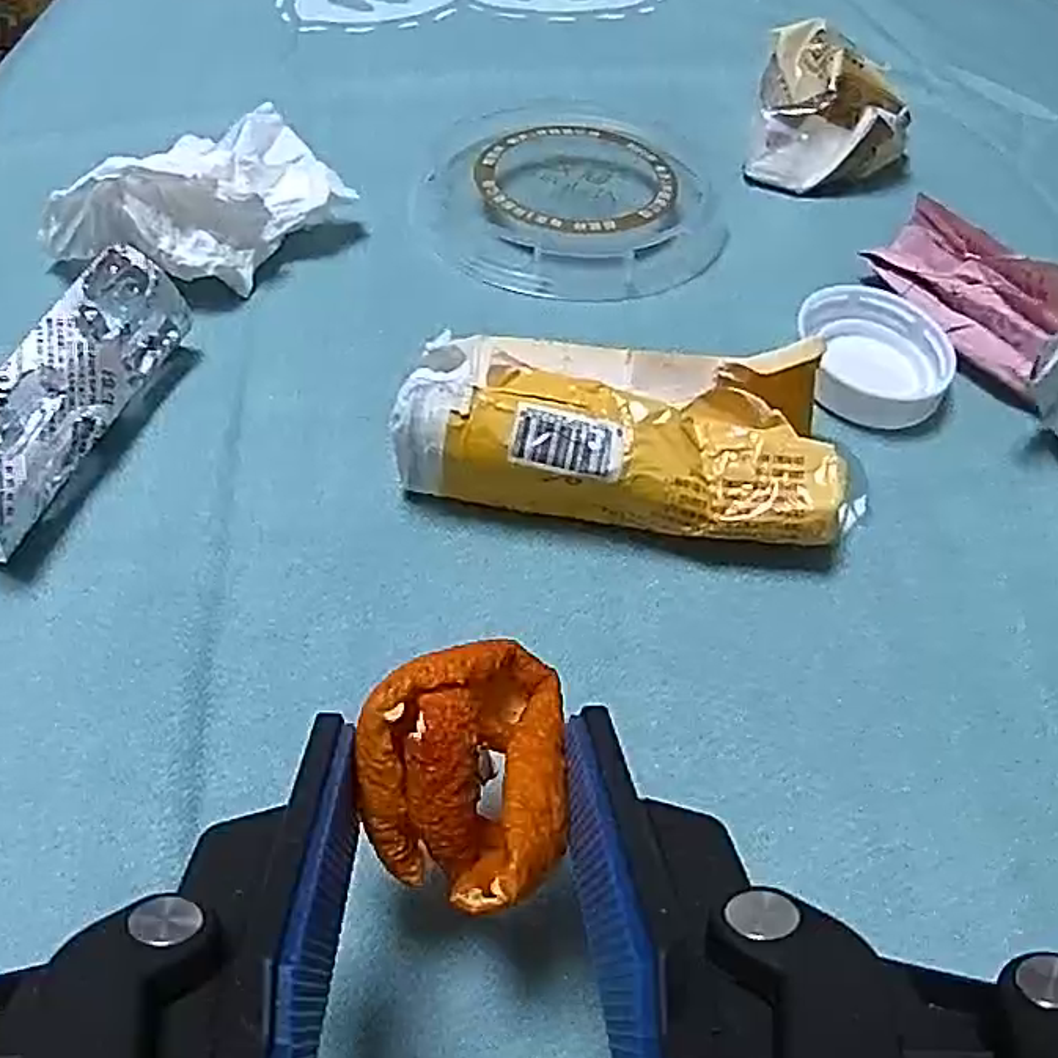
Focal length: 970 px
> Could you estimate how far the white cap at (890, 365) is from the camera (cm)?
Roughly 21.8 centimetres from the viewpoint.
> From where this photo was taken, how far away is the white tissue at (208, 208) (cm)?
I'd say 23.1 centimetres.
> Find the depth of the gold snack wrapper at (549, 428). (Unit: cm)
Looks like 17.9 centimetres.
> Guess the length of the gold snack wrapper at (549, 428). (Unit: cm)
I'd put the gold snack wrapper at (549, 428) at 8.5 centimetres.
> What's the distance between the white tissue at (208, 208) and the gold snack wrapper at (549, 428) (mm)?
roughly 112 millimetres
